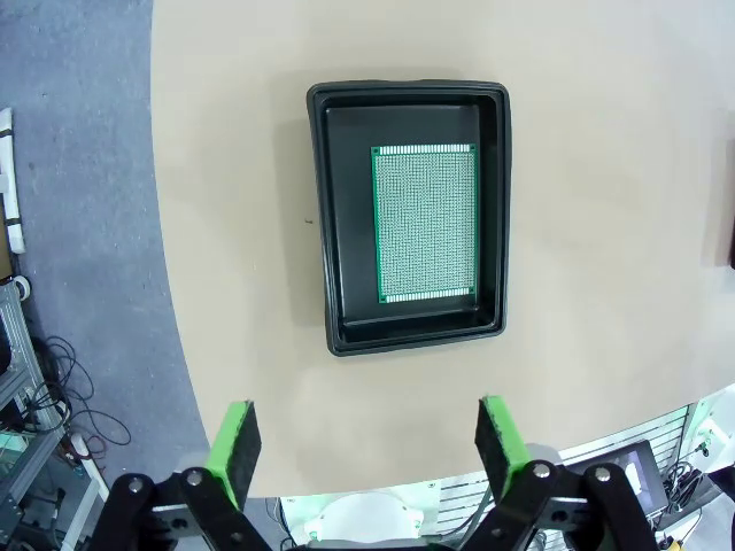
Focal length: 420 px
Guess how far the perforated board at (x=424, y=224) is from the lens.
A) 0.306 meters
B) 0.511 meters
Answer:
A
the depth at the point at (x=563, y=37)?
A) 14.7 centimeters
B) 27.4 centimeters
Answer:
B
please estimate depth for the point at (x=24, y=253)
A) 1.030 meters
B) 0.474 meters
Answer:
A
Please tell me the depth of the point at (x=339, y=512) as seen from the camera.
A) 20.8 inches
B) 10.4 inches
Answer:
A
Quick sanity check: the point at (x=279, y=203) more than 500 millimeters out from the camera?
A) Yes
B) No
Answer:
B
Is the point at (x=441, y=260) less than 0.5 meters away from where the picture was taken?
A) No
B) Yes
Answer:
B
